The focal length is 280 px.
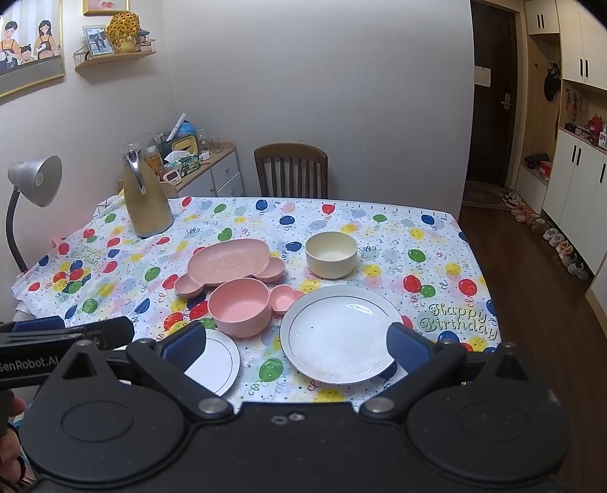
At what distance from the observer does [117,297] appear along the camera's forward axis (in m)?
0.576

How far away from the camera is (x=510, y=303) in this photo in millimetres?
1315

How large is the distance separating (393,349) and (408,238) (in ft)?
1.963

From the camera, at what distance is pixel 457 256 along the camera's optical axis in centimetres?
59.1

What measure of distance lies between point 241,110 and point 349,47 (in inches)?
26.00

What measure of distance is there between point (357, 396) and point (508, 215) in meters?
2.613

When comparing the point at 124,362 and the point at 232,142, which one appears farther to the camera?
the point at 232,142

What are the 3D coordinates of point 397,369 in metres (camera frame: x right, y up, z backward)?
(0.154, -0.171, -0.392)

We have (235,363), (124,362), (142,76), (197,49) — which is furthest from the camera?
(197,49)

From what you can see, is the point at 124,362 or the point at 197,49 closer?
the point at 124,362

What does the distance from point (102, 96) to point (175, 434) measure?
1382 millimetres

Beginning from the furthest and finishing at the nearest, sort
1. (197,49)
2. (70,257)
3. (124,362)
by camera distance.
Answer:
(197,49), (70,257), (124,362)

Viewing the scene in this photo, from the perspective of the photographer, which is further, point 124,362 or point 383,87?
point 383,87

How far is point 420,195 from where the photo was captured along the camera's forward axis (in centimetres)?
140.1

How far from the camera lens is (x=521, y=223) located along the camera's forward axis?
1976mm

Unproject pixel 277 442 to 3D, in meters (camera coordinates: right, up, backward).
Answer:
(-0.004, -0.036, -0.046)

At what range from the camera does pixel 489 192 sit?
2423mm

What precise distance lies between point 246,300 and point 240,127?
1206mm

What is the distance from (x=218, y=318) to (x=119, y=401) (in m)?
0.451

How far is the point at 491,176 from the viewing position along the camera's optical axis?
2.513 meters

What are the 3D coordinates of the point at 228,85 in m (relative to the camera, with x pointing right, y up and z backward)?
(-0.367, 0.915, -1.269)

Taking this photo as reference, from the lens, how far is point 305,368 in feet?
1.306

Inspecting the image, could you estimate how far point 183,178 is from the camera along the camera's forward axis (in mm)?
1121
